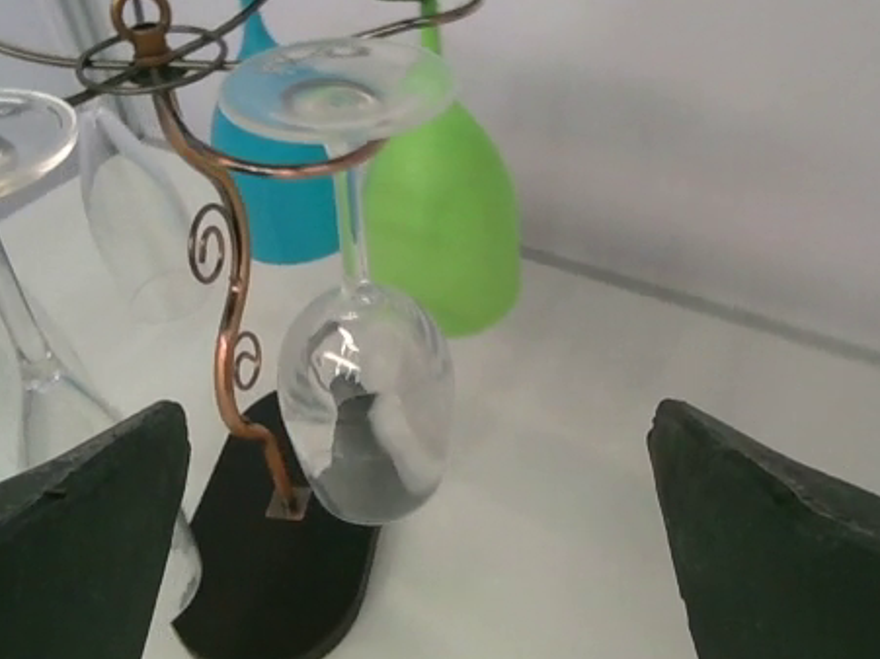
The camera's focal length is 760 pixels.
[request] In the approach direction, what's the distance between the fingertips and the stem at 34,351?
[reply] 2.9 in.
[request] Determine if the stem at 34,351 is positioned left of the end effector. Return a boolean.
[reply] True
